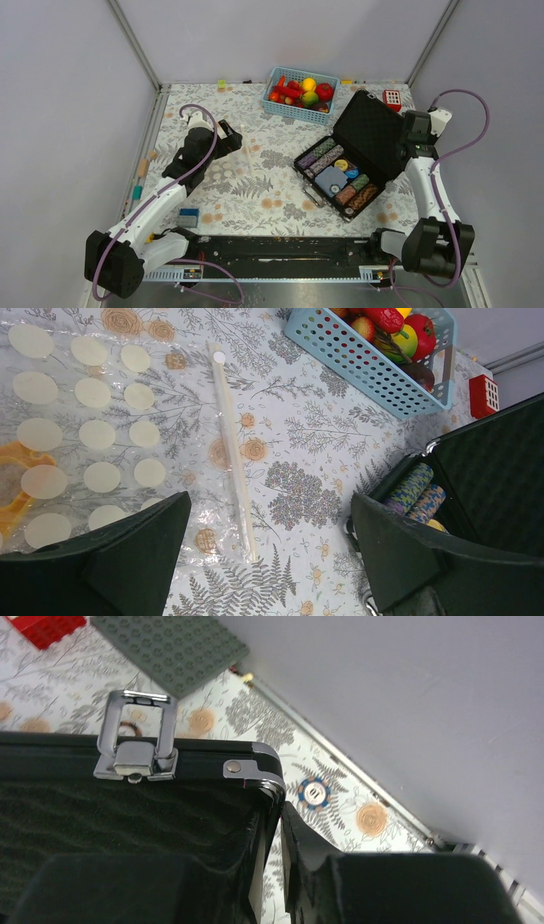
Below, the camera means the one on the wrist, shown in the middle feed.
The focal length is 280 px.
1. Left/right offset of the zip-top bag at pixel (83, 430) with respect to the end effector, in cm? Return JSON. Positive means right.
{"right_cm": -17.9}
2. How far is the zip-top bag at pixel (83, 430) from where the picture was taken, in cm? Return JSON.
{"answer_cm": 26.1}
